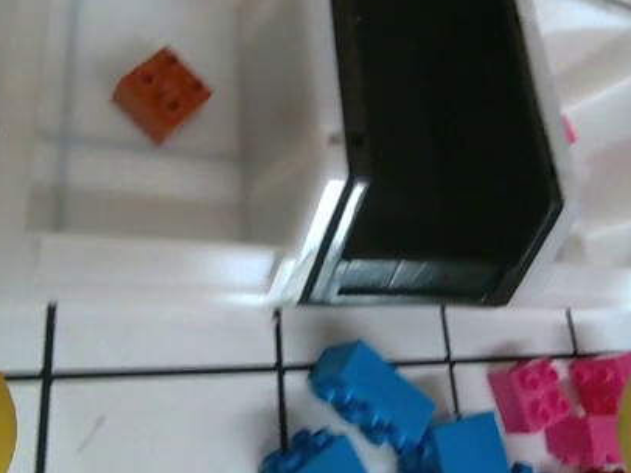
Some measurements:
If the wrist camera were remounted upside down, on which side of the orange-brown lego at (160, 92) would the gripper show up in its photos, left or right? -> Left.
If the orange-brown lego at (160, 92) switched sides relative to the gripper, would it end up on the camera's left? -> No.
